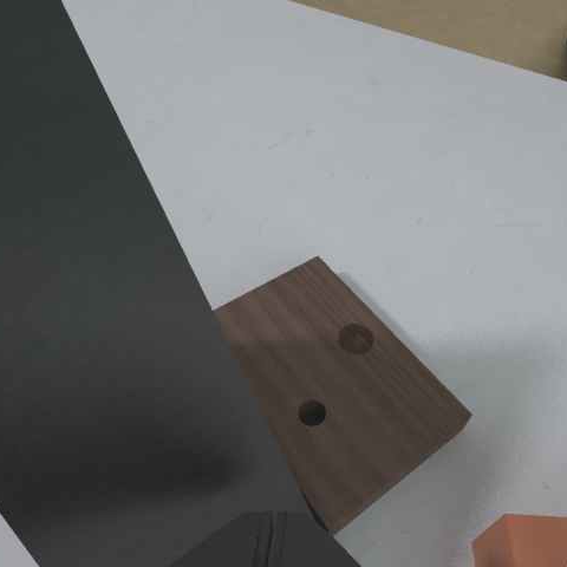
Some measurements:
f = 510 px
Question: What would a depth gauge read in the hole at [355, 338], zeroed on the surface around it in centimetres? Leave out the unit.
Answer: 0.7

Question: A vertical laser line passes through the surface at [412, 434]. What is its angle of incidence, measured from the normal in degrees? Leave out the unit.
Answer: 0

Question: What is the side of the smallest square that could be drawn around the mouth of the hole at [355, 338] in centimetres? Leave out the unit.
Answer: 1.5

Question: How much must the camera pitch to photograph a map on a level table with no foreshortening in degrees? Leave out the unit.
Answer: 39

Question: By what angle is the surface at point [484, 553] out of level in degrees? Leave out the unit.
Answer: 90

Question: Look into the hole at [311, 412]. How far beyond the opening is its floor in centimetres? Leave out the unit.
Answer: 1.4

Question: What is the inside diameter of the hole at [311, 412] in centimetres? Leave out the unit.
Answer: 1.1

